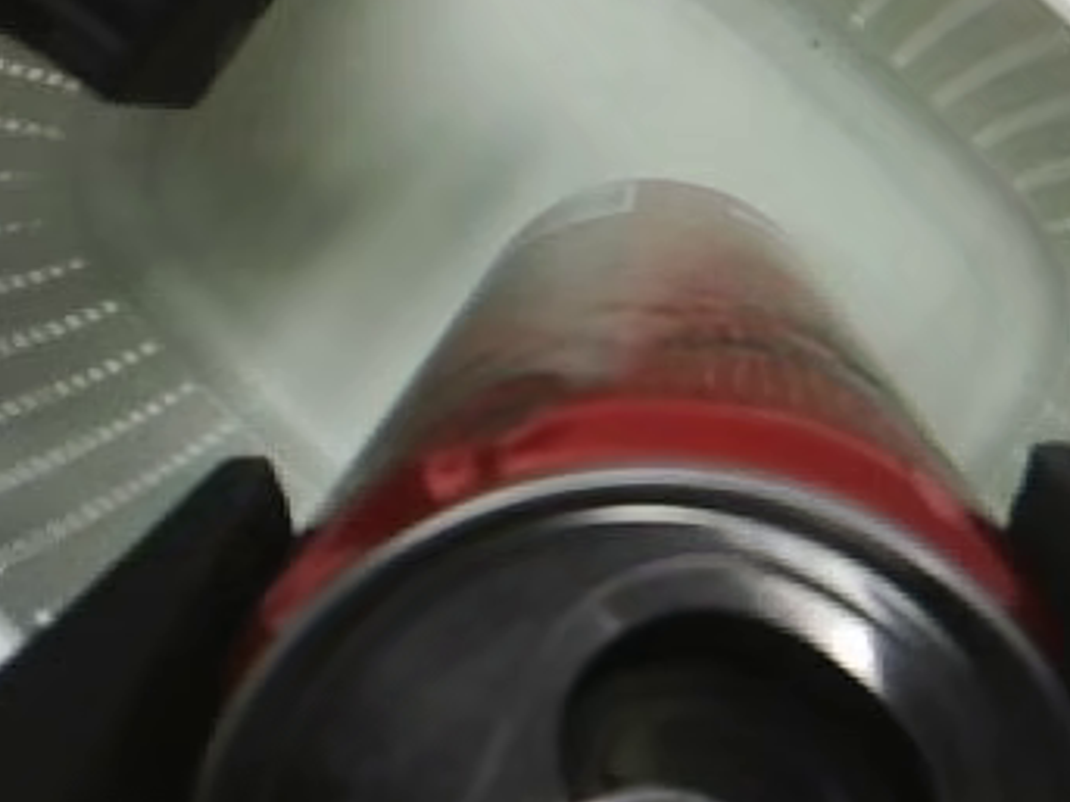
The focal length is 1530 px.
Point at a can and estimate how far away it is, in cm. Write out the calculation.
Location: (653, 741)
Edge pixels: (254, 624), (1018, 624)
Apparent size = 1018 - 254 = 764 px
Actual size ~ 4.4 cm
Depth = focal length * actual size / apparent size = 1530 * 4.4 / 764 = 8.8 cm
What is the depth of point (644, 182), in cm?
33.4
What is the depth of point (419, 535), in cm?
8.6
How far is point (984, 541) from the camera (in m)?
0.09
